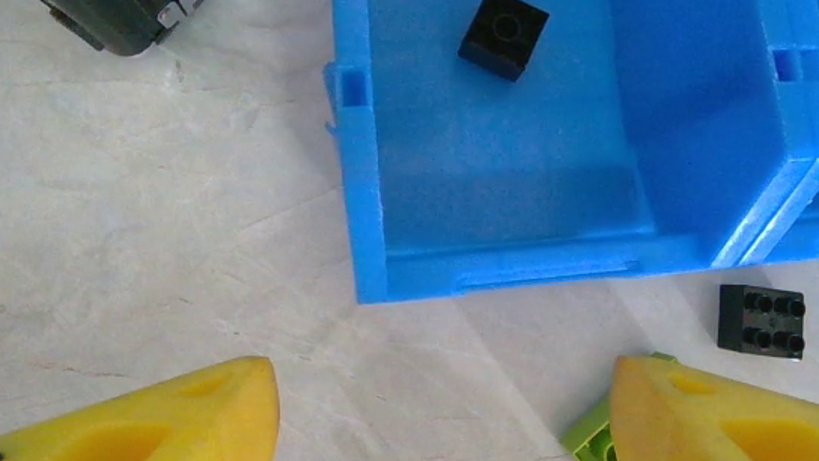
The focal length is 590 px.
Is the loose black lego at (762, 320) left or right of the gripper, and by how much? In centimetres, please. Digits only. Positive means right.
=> 15
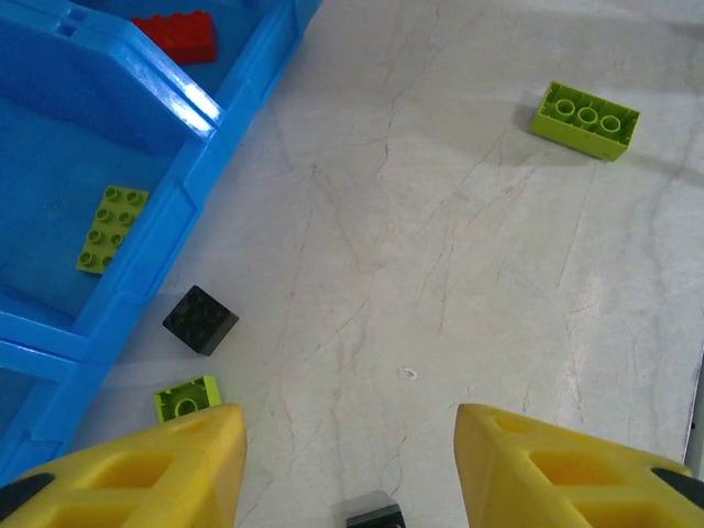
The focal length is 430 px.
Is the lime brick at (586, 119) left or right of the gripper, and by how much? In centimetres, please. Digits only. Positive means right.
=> 17
